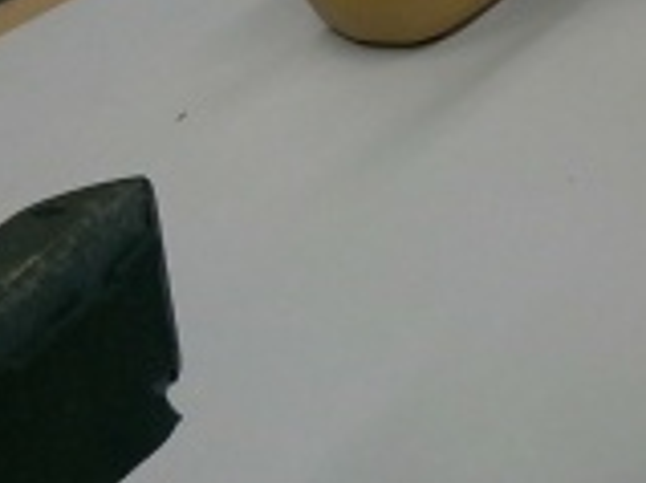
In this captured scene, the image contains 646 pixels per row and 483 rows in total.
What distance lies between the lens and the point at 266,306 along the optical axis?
0.230 meters

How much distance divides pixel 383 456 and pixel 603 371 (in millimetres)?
49

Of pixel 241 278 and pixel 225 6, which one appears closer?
pixel 241 278

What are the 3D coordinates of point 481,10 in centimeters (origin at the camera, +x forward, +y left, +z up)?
(31.0, -5.7, 8.2)

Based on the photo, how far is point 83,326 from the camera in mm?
85

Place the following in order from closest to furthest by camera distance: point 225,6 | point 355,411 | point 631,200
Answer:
point 355,411
point 631,200
point 225,6

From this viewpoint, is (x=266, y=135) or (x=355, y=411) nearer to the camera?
(x=355, y=411)

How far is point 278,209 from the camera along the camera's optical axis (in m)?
0.261

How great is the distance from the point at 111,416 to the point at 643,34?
23.6 cm

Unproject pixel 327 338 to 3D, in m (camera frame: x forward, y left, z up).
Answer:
(0.214, -0.002, -0.023)

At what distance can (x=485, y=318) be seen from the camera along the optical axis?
0.201 m

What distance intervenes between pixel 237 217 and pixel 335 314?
5.7 cm

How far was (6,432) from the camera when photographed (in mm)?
76

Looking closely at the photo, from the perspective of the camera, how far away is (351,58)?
12.43 inches

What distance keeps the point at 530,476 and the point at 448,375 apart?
1.31 inches

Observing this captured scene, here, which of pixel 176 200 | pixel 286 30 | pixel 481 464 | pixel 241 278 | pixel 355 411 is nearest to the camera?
pixel 481 464

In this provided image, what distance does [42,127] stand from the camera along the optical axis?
0.343 metres

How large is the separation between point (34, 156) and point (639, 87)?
20.5 cm

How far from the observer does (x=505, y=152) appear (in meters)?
0.248

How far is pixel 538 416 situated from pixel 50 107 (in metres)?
0.243

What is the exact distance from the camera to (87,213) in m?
0.092

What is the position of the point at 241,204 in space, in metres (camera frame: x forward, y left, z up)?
(0.267, 0.022, 0.010)
